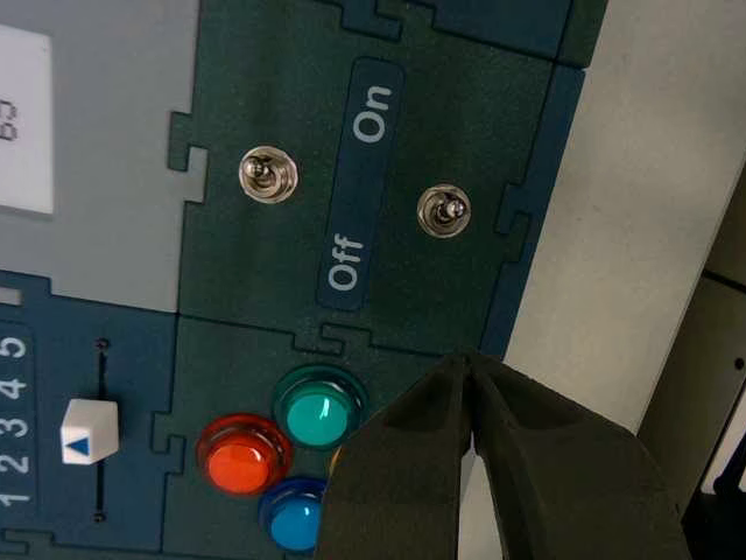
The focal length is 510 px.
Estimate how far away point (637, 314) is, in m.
0.278
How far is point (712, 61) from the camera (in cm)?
23.7
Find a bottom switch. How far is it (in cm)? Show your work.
Position in the image: (90, 426)
Edges: (89, 400), (89, 463)
Apparent size = 463 − 400 = 63 px
Actual size ≈ 2.0 cm
Depth = focal length × actual size / apparent size = 510 × 2.0 / 63 = 16.2 cm
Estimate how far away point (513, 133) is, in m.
0.155
